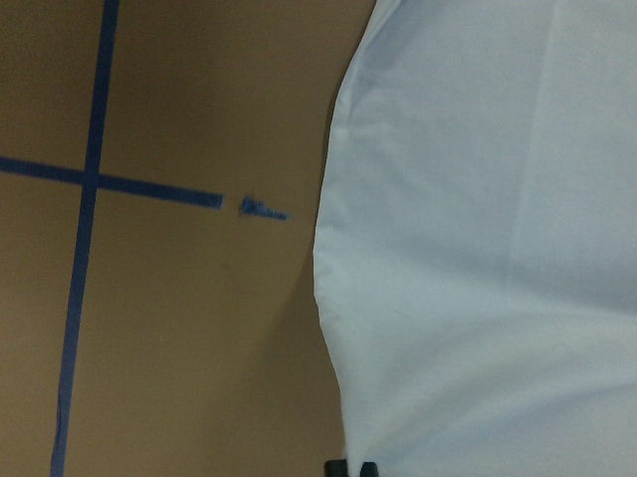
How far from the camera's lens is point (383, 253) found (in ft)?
1.081

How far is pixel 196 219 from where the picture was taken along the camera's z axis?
32.7cm

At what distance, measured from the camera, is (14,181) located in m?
0.321

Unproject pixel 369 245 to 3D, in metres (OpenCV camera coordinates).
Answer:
(0.036, 0.003, 0.330)

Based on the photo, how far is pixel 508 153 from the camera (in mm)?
325

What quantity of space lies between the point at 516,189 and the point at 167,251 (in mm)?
251

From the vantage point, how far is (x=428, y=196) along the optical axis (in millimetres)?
327

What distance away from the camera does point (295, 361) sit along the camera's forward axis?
341 mm

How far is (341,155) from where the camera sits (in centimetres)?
32.5

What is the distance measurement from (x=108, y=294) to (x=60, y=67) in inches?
6.30

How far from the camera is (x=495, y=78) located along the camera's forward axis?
1.046 feet

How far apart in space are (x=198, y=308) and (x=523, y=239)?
9.37 inches

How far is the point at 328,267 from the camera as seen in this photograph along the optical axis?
331 millimetres

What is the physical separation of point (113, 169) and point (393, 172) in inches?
7.68

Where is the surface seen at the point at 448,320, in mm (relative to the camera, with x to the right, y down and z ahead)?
(91, 56, 324)

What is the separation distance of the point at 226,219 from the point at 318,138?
0.086m

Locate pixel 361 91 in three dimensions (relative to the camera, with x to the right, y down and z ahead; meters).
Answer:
(0.030, -0.104, 0.321)

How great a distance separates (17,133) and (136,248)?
112mm
